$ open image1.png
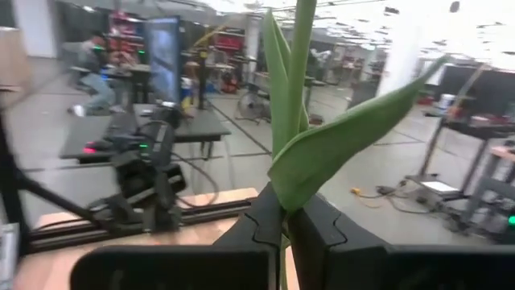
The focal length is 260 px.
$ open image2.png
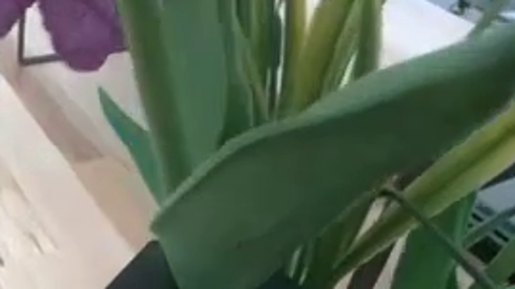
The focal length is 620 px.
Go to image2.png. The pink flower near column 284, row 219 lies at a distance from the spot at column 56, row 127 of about 0.44 metres.
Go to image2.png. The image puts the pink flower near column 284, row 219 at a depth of 0.08 metres.
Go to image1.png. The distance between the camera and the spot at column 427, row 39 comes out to 4.02 metres.
